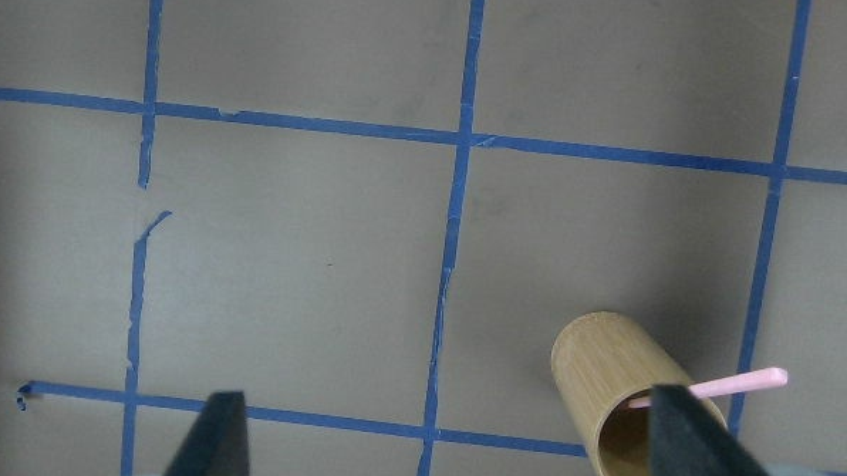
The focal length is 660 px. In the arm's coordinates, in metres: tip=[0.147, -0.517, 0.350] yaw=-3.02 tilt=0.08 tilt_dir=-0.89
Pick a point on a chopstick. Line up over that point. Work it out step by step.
Chopstick: at (732, 382)
Where the gripper would land: (431, 217)
Offset right in the image ≈ 0.147 m
Offset up in the image ≈ -0.061 m
Image right, in the arm's axes = (cos(yaw), sin(yaw)) = (cos(-3.02), sin(-3.02)) = (-0.993, -0.121)
Image up, in the arm's axes = (-sin(yaw), cos(yaw)) = (0.121, -0.993)
Move = offset right × image right + offset up × image up = 0.147 × (-0.993, -0.121) + (-0.061) × (0.121, -0.993) = (-0.153, 0.043) m
Target = tip + move = (0.147, -0.517) + (-0.153, 0.043) = (-0.006, -0.474) m
Length of the move = √((-0.153)² + 0.043²) = 0.159 m
Lined up already (within 0.02 m)? 0.159 ≥ 0.02, so no
